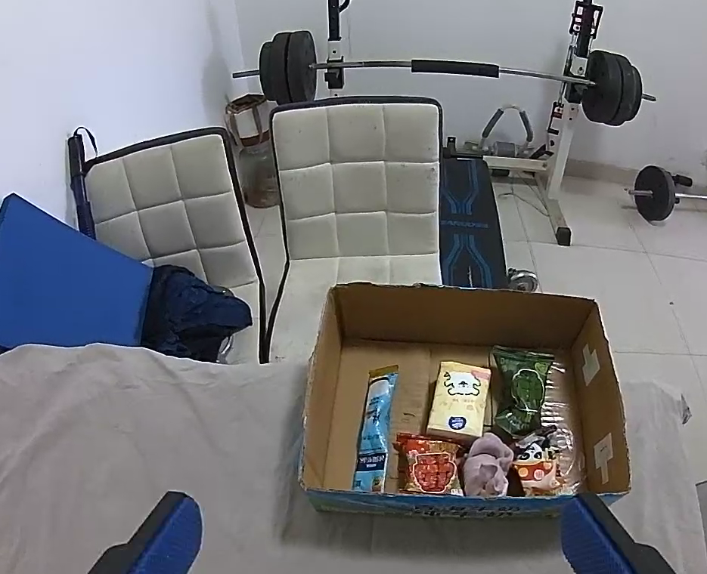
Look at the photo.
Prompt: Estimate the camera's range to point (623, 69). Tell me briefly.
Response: Approximately 4.6ft.

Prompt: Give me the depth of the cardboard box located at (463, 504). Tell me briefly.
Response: Estimated at 1.3ft.

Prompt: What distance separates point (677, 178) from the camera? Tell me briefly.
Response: It's roughly 6.6ft from the lens.

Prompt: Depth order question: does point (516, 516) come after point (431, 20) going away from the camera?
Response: no

